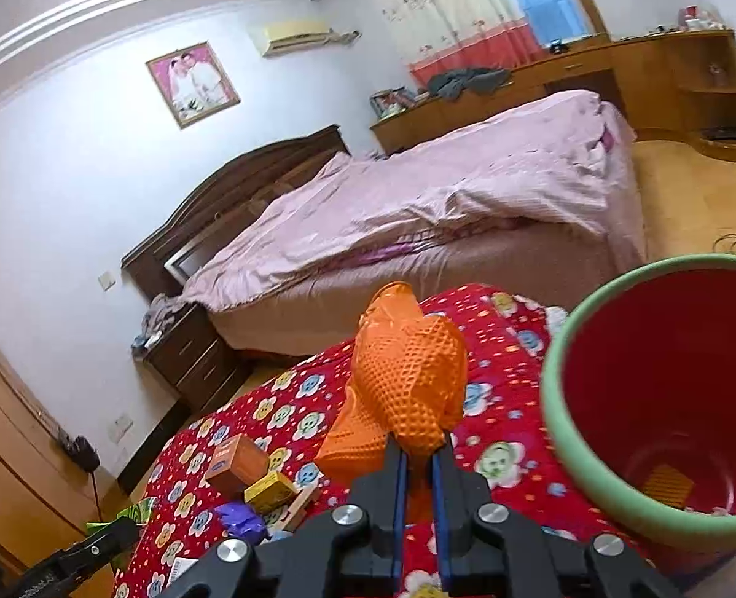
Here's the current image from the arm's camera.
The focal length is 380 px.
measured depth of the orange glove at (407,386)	0.11 m
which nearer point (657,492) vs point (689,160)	Point (657,492)
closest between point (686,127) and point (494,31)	Point (686,127)
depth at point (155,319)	1.86 m
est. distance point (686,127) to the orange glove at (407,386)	2.84 m
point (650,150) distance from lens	1.90 m
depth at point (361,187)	1.94 m
